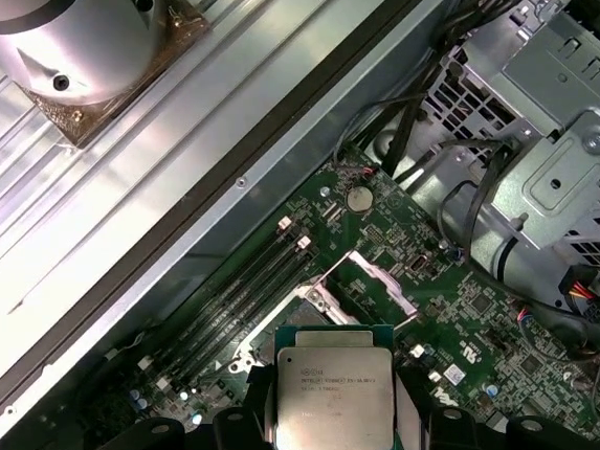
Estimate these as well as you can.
[request] Along the viewing direction, how far away is the cpu cover at (392, 286), in meters? Use a full sentence.
[reply] Looking through the camera, the cpu cover at (392, 286) is about 0.312 m away.
[request] Depth reading at the spot at pixel (494, 53), in meters? Use a full sentence.
[reply] The distance between the lens and the spot at pixel (494, 53) is 0.247 m.
[request] How far away from the viewer does the spot at pixel (485, 449) sit, in meters? Use a full sentence.
[reply] The distance from the camera to the spot at pixel (485, 449) is 0.099 m.
[request] Estimate depth: the spot at pixel (579, 429). Measure in meters. Use a full sentence.
[reply] Seen from the camera, the spot at pixel (579, 429) lies at a depth of 0.302 m.
[request] The spot at pixel (22, 50) is how far from the camera, in meters? Use a full sentence.
[reply] Seen from the camera, the spot at pixel (22, 50) lies at a depth of 0.290 m.
[request] In this picture, how far from the camera is the spot at pixel (213, 431), in meters? Use a full sentence.
[reply] Measured from the camera, the spot at pixel (213, 431) is 0.107 m away.
[request] Distance between the spot at pixel (63, 72) and the cpu cover at (392, 286) please
Measure in meters. Use a full sentence.
[reply] The vector from the spot at pixel (63, 72) to the cpu cover at (392, 286) has a length of 0.303 m.
[request] Where along the depth axis is the spot at pixel (63, 72), counting from the camera, in meters? Use a full sentence.
[reply] The depth of the spot at pixel (63, 72) is 0.323 m.
